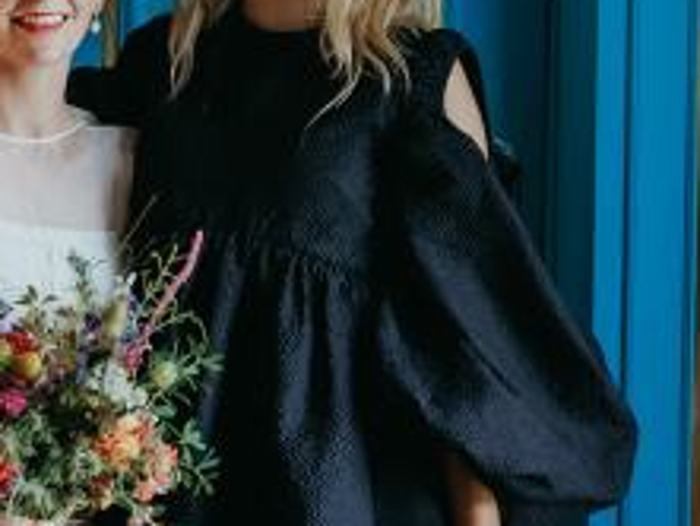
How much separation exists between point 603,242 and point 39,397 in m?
0.99

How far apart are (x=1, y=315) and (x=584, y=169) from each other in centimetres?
101

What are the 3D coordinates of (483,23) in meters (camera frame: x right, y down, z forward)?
(0.20, -0.36, 2.15)

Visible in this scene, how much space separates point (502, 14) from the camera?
215 cm

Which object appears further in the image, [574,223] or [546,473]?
[574,223]

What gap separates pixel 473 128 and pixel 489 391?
31cm

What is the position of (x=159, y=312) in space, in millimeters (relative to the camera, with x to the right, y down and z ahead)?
(-186, 49, 1354)

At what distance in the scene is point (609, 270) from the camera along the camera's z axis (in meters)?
2.03

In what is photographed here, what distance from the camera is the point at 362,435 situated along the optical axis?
63.1 inches

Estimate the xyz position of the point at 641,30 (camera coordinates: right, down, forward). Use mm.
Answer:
(399, -326, 2017)

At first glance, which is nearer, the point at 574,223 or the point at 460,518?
the point at 460,518

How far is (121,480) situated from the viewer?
1334 millimetres

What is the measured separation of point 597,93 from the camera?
2.01 metres

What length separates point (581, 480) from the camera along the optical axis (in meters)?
1.62

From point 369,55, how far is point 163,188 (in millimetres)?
282

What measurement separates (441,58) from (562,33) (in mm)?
555

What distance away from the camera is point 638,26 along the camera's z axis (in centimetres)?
202

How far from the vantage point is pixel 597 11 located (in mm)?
2005

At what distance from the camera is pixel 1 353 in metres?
1.26

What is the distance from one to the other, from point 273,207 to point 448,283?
21 cm
